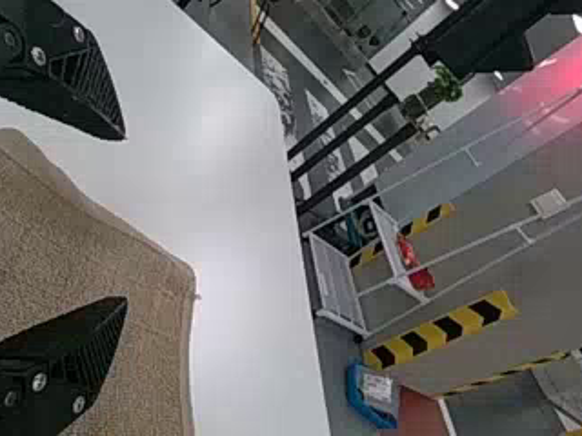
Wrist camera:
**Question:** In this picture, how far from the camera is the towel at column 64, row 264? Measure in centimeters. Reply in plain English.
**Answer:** The camera sees the towel at column 64, row 264 at a depth of 24.6 centimeters.

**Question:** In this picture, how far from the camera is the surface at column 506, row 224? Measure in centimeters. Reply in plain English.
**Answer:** The camera sees the surface at column 506, row 224 at a depth of 201.1 centimeters.

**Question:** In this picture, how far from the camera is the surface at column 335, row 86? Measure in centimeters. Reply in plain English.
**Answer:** The camera sees the surface at column 335, row 86 at a depth of 544.1 centimeters.

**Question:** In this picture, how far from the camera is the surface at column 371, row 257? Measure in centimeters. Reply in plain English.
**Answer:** The camera sees the surface at column 371, row 257 at a depth of 247.1 centimeters.

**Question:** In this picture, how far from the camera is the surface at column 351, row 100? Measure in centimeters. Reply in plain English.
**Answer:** The camera sees the surface at column 351, row 100 at a depth of 213.0 centimeters.

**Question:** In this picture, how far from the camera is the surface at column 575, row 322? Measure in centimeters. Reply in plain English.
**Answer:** The camera sees the surface at column 575, row 322 at a depth of 198.5 centimeters.

